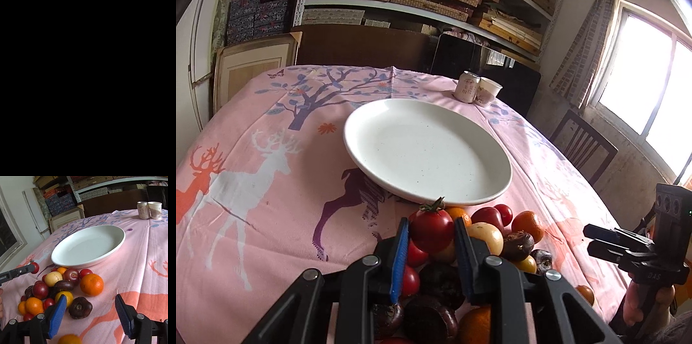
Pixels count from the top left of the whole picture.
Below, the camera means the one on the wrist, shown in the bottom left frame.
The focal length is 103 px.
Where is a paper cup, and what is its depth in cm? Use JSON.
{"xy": [155, 210], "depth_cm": 35.6}
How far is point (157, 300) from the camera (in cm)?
14.3
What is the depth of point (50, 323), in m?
0.068
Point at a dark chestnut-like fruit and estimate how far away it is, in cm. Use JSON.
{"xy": [80, 307], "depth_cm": 17.1}
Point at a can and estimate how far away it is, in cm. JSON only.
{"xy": [142, 210], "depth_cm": 39.7}
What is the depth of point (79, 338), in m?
0.135
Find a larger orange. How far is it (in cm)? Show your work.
Location: (92, 284)
Edges: (79, 284), (103, 284)
Apparent size = 103 − 79 = 24 px
Real size ≈ 4.5 cm
Distance = focal length × real size / apparent size = 103 × 4.5 / 24 = 19.3 cm
